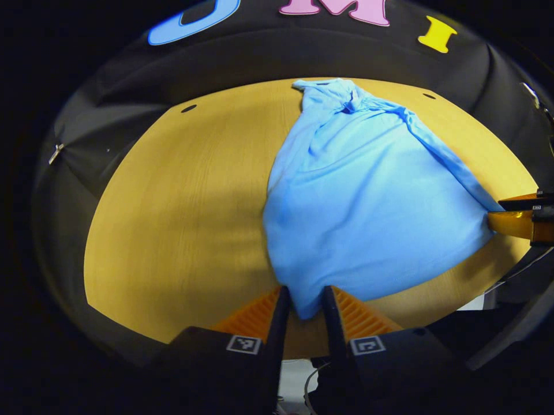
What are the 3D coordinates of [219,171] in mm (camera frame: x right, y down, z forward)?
(-81, -55, 241)

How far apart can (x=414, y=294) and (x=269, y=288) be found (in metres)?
0.13

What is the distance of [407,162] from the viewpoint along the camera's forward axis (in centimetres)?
19.3

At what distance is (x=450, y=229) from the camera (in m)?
0.13

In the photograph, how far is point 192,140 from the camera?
12.45 inches

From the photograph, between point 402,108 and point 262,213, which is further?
point 402,108

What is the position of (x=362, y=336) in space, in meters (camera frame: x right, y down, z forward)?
(0.040, 0.075, 0.064)

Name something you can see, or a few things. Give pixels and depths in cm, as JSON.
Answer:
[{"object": "wooden tabletop", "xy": [182, 219], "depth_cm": 20.4}, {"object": "light blue shirt", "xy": [366, 202], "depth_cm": 17.1}]

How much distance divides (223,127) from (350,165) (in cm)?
25.7

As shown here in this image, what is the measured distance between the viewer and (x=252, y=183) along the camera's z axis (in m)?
0.22

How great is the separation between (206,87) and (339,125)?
532 millimetres

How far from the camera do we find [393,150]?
0.684 feet

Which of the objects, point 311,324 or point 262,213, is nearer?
point 311,324

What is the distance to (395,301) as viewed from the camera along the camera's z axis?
0.381 ft

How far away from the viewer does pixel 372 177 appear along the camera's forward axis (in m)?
0.19

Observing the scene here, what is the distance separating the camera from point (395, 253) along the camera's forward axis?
138 millimetres

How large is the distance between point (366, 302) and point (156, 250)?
232 mm

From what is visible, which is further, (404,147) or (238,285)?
(404,147)
